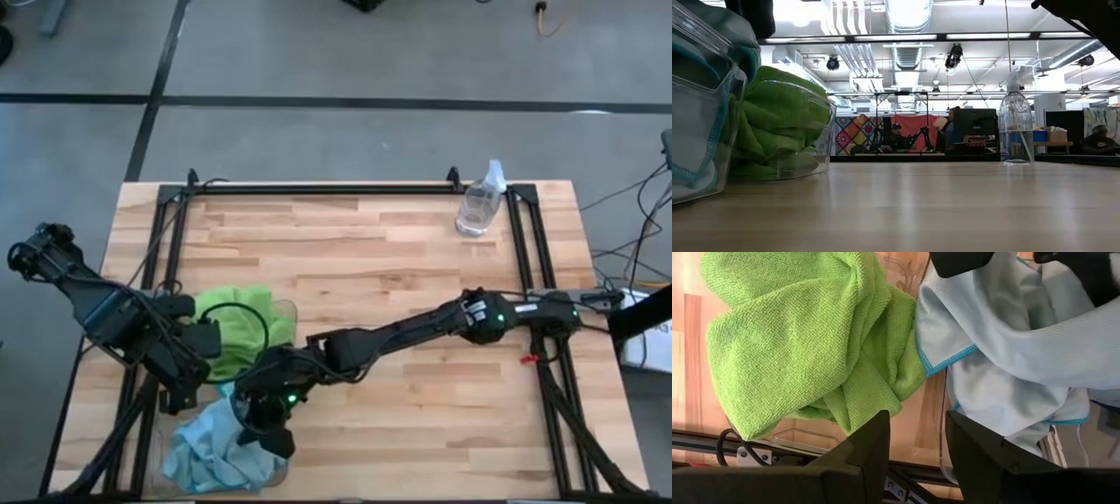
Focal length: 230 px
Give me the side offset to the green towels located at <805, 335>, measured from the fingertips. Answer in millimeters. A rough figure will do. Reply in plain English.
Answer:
Approximately 81 millimeters left.
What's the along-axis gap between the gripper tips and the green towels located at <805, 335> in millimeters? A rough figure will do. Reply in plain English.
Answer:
Around 77 millimeters to go.
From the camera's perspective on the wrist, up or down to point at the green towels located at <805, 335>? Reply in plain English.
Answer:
Up, in the camera frame.
